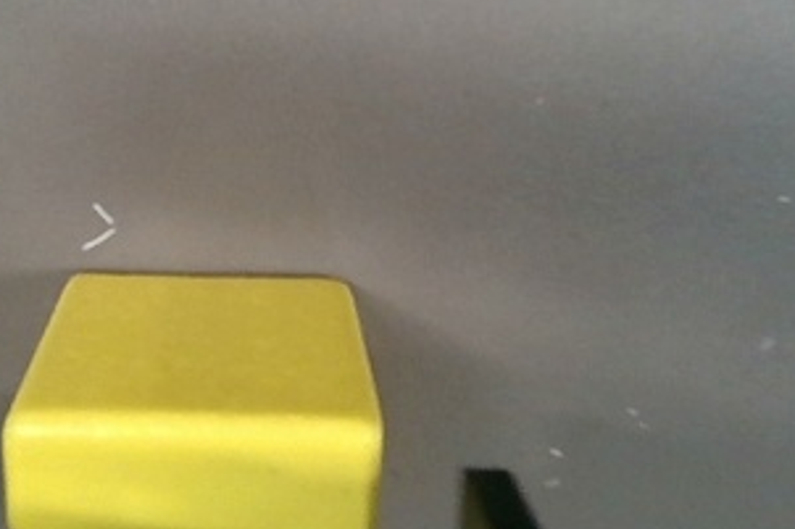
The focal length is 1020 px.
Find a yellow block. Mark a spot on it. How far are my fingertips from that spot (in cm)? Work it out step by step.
Where the fingertips would meet: at (194, 501), depth ≈ 16.4 cm
Yellow block: at (193, 430), depth ≈ 13.3 cm
Forward = object depth − fingertip depth = 13.3 − 16.4 = -3.1 cm
Right of the fingertips ≈ 0.2 cm
Down from the fingertips ≈ -2.0 cm
Straight-line distance = √(forward² + right² + down²) = √((-3.1)² + 0.2² + (-2.0)²) = 3.7 cm
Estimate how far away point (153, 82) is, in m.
0.171
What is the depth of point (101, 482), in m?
0.133
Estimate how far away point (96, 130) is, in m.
0.174
